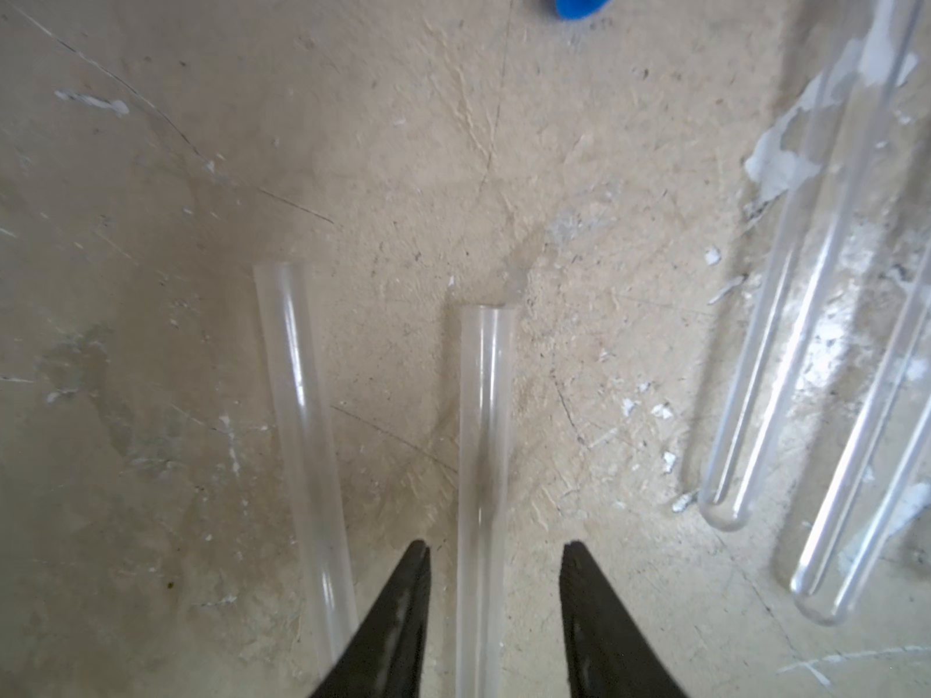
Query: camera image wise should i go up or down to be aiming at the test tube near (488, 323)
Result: up
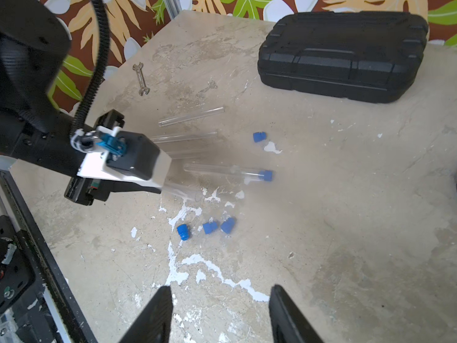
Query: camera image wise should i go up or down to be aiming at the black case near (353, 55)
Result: up
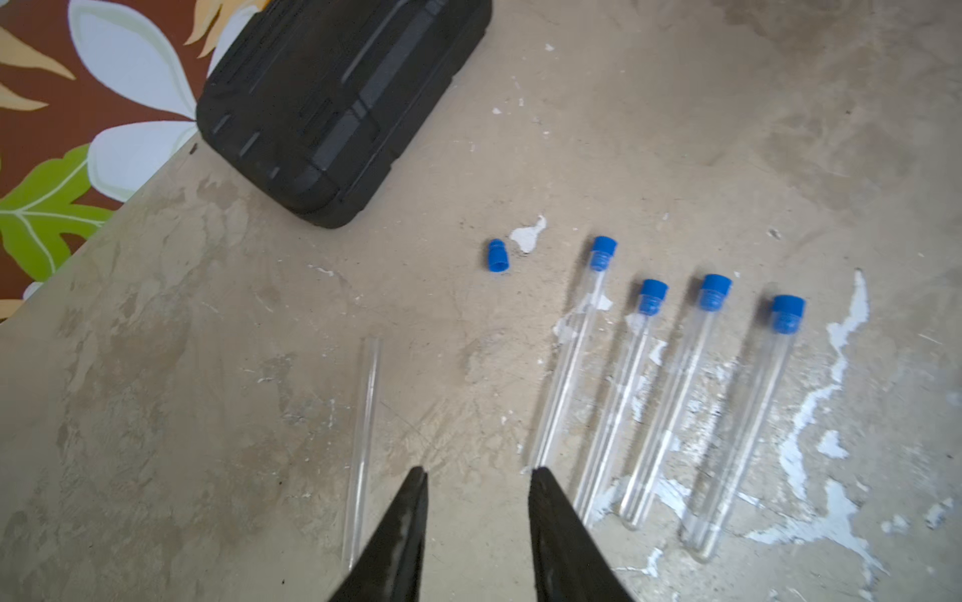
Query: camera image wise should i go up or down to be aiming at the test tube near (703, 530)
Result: down
